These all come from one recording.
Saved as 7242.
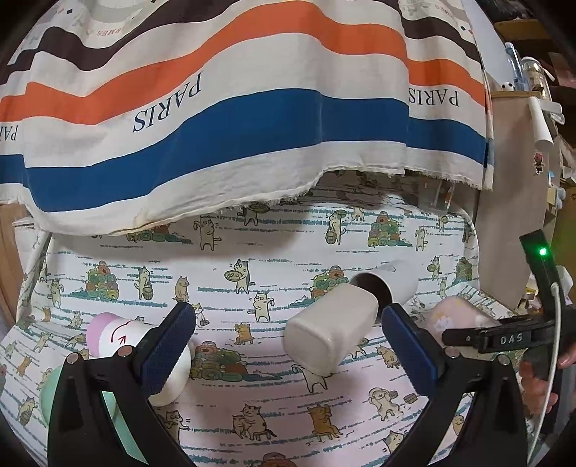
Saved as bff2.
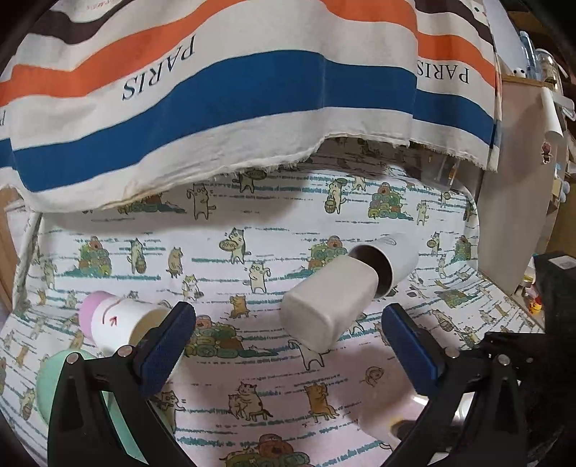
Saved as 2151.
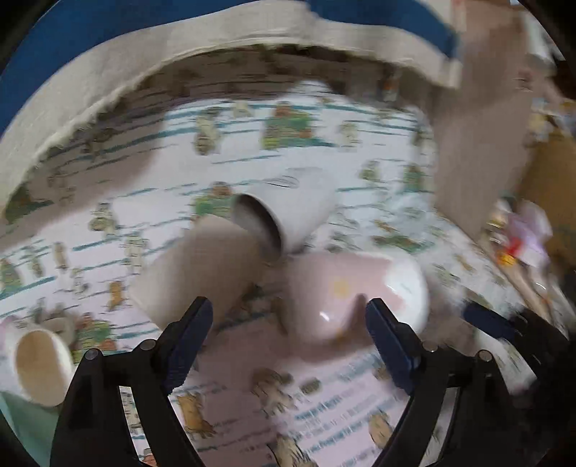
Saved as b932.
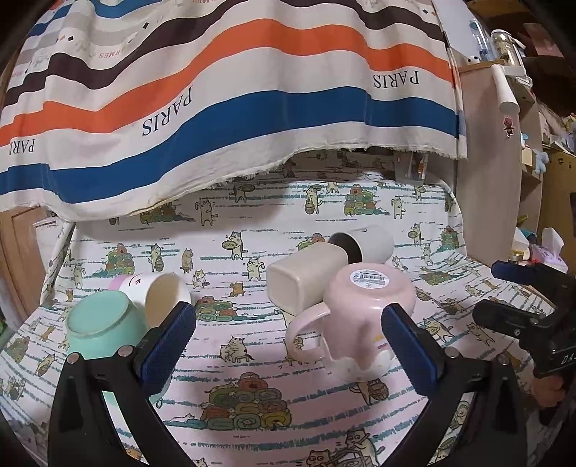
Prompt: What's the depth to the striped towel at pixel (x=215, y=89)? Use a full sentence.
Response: In camera coordinates, the striped towel at pixel (x=215, y=89) has a depth of 23.8 cm.

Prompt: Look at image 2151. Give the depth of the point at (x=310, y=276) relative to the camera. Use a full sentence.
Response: From the lens, the point at (x=310, y=276) is about 13.2 cm away.

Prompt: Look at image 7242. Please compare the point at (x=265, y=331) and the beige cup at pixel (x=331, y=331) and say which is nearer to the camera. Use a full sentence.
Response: Depth-wise, of the point at (x=265, y=331) and the beige cup at pixel (x=331, y=331), the nearer is the beige cup at pixel (x=331, y=331).

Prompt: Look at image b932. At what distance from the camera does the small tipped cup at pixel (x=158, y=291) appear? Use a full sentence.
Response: Along the camera's viewing axis, the small tipped cup at pixel (x=158, y=291) is 22.2 cm out.

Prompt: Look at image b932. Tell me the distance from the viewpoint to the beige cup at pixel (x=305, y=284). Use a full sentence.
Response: The range from the camera to the beige cup at pixel (x=305, y=284) is 25.2 cm.

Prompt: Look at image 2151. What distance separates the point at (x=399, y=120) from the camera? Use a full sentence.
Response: From where the picture was taken, the point at (x=399, y=120) is about 30.6 cm away.

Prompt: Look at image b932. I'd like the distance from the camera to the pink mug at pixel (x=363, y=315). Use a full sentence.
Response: The range from the camera to the pink mug at pixel (x=363, y=315) is 14.8 cm.

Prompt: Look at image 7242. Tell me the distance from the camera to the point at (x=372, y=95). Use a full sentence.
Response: Measured from the camera, the point at (x=372, y=95) is 24.3 cm away.

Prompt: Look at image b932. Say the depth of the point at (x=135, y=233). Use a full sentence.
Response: The z-distance from the camera to the point at (x=135, y=233) is 35.0 cm.

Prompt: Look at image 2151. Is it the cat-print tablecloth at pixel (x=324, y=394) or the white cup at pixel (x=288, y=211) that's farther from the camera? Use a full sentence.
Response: Between the cat-print tablecloth at pixel (x=324, y=394) and the white cup at pixel (x=288, y=211), the one lying at greater depth is the white cup.

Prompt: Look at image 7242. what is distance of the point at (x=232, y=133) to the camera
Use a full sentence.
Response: The point at (x=232, y=133) appears at a camera distance of 18.6 cm.

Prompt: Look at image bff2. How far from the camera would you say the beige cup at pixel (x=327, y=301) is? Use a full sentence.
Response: In camera coordinates, the beige cup at pixel (x=327, y=301) has a depth of 19.8 cm.

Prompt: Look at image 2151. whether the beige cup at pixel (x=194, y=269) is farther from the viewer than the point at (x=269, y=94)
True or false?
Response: False

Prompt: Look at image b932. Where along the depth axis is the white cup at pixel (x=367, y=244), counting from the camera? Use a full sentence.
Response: Relative to the camera, the white cup at pixel (x=367, y=244) sits at a depth of 32.8 cm.

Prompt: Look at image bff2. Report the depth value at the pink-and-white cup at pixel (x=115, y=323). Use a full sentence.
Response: Relative to the camera, the pink-and-white cup at pixel (x=115, y=323) sits at a depth of 12.8 cm.

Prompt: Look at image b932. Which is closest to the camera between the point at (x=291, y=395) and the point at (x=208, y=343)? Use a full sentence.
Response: Between the point at (x=291, y=395) and the point at (x=208, y=343), the one that comes first in depth is the point at (x=291, y=395).

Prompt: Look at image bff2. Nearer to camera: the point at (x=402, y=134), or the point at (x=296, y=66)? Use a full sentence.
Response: Of the point at (x=402, y=134) and the point at (x=296, y=66), the lower depth value goes to the point at (x=296, y=66).

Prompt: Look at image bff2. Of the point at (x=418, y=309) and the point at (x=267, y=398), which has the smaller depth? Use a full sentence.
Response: Of the point at (x=418, y=309) and the point at (x=267, y=398), the one in front from the camera's view is the point at (x=267, y=398).

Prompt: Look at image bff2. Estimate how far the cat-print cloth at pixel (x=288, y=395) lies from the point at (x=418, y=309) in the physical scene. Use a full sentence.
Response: The Euclidean distance from the point at (x=418, y=309) to the cat-print cloth at pixel (x=288, y=395) measures 22.5 cm.

